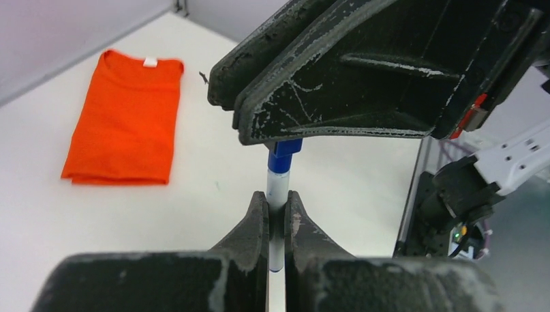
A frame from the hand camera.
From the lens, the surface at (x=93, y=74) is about 56.5 centimetres away.
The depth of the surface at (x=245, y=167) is 52.4 centimetres.
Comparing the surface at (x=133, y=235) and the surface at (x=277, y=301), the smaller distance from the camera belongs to the surface at (x=277, y=301).
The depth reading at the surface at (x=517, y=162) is 37.1 centimetres.
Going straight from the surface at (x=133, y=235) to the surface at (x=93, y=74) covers 33.5 centimetres.
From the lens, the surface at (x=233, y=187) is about 49.6 centimetres away.
